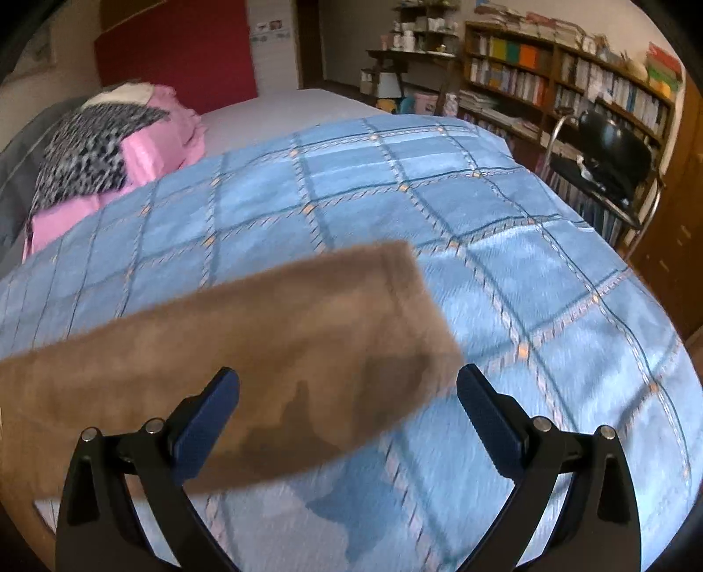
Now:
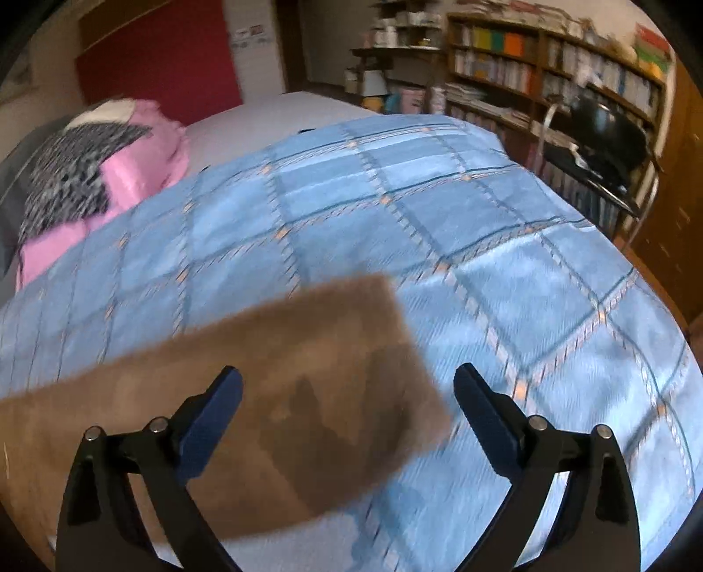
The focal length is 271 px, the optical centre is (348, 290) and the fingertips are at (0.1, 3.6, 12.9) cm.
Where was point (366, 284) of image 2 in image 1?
[390, 248]
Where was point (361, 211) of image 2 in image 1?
[381, 195]
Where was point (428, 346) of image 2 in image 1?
[443, 303]
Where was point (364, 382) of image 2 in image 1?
[385, 332]
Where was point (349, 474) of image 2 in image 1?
[369, 416]
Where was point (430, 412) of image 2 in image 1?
[447, 356]
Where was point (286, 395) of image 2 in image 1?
[312, 344]
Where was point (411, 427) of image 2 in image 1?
[429, 369]
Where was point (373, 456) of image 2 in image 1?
[395, 394]
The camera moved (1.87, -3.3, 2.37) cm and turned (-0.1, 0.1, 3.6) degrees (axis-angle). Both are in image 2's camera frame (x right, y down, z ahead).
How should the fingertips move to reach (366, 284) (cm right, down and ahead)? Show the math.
Same point in image 1: (390, 248)
Lens distortion: small
Corrected for the turn = (390, 248) rotated by (0.1, -0.1, -3.6) degrees = (387, 245)
Disparity in y = 245 - 284 = -39 px
Pixels from centre = 245 - 290 = -45 px
Depth = (focal length * move down - pixels from centre * move ahead) / disparity = (271 * (-3.3) - (-45) * 2.37) / (-39) = (-894.3 - (-106.65)) / (-39) = -787.65 / (-39) = 20.2 cm
Right of the camera = (x - centre x) * depth / focal length = (366 - 348) * 20.2 / 271 = 1.3 cm
Down from the camera = (y - centre y) * depth / focal length = (284 - 290) * 20.2 / 271 = -0.4 cm
Offset = (right, down, depth) - fingertips = (1.3, -0.4, 20.2) - (0.1, 3.6, 12.9) = (1.2, -4.0, 7.3) cm
Between the fingers? no
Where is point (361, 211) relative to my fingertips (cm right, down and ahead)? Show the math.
Same point in image 1: (381, 195)
Lens distortion: too large to triangulate
Depth by eye ~ 30.0 cm
Right of the camera ~ 1.5 cm
Down from the camera ~ -9.1 cm
Offset = (right, down, depth) - fingertips = (1.5, -9.1, 30.0) - (0.1, 3.6, 12.9) = (1.4, -12.7, 17.1) cm
Between the fingers? no
